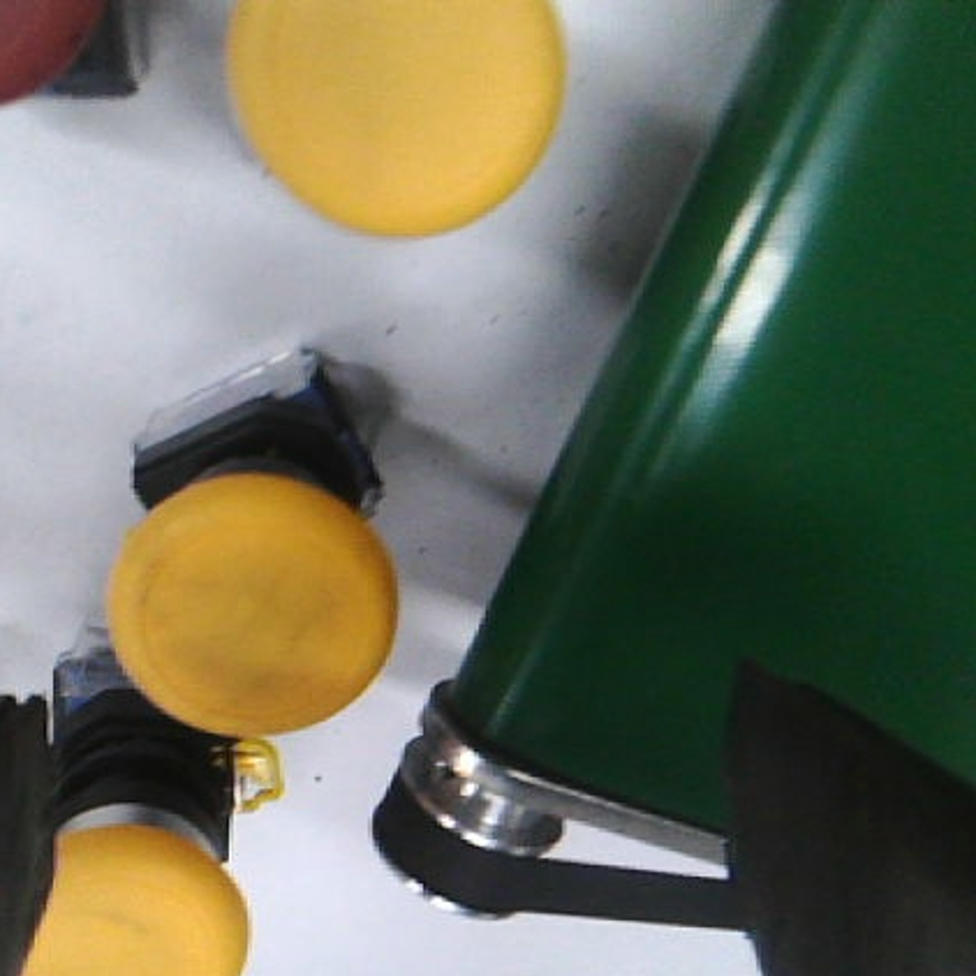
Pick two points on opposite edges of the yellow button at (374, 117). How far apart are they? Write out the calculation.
True span ≈ 3.6 cm
Edges: (239, 117), (556, 117)
Span in the image = 556 - 239 = 317 px
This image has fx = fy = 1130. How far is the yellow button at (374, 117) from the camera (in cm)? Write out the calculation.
Distance from the camera = focal length · true span / span in the image = 1130 · 3.6 / 317 = 12.8 cm
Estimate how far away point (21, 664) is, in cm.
23.0
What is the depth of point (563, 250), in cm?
21.0
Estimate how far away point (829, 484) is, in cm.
15.6
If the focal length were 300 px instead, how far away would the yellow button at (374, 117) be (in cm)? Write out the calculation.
Distance from the camera = focal length · true span / span in the image = 300 · 3.6 / 317 = 3.4 cm
